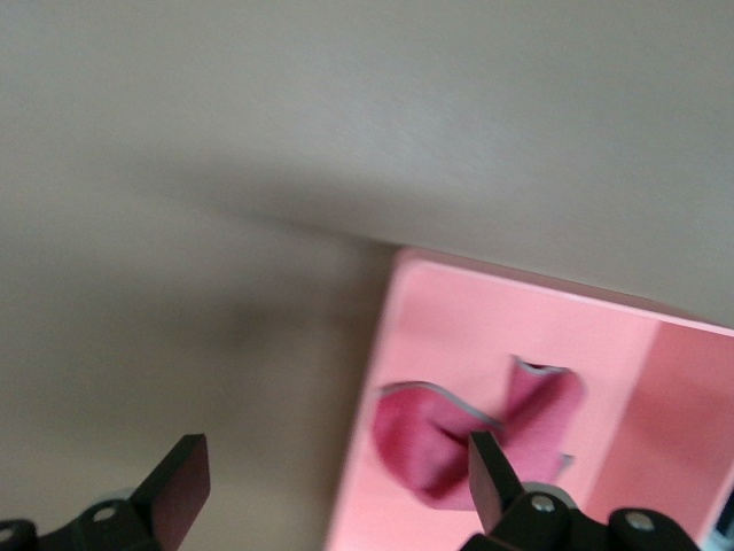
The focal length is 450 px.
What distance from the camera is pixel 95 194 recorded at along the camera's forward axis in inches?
13.03

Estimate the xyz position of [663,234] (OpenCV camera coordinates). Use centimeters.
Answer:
(23.1, -3.3, 34.6)

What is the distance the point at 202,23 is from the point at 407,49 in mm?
143

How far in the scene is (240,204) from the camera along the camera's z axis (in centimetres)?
33.5

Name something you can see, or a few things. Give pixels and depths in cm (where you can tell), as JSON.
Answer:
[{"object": "bin", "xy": [396, 332]}, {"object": "cloth", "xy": [442, 442], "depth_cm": 34.6}]

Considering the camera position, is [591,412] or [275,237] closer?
[275,237]

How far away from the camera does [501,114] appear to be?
32.2 cm

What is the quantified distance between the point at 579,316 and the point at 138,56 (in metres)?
0.385

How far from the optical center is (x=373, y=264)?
34.8 cm

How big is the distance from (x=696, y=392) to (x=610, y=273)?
0.102 m

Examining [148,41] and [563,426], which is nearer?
[148,41]

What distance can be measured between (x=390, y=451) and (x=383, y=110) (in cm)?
26.3

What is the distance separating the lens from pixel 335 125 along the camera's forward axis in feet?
1.057

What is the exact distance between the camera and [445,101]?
319 millimetres

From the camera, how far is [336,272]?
0.349 meters

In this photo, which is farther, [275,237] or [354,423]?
[354,423]

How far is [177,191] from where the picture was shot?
332 millimetres

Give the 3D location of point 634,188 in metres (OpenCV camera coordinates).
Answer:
(0.203, -0.068, 0.337)
